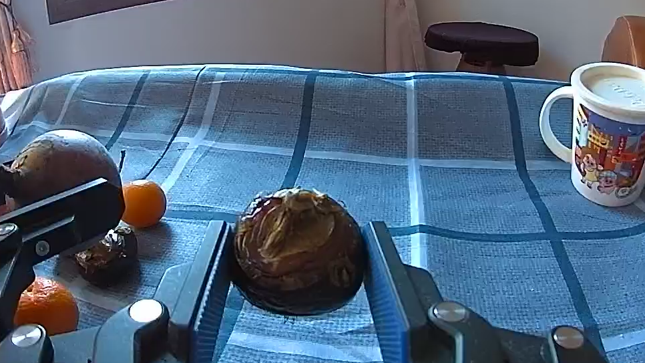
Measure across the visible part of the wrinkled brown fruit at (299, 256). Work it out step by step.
True span ≈ 3.6 cm
Endpoints: (292, 316), (308, 188)
Apparent span = sqrt((308 - 292)^2 + (316 - 188)^2) = 129 px
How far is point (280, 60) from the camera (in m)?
1.845
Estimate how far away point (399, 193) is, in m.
0.318
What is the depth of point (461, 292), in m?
0.208
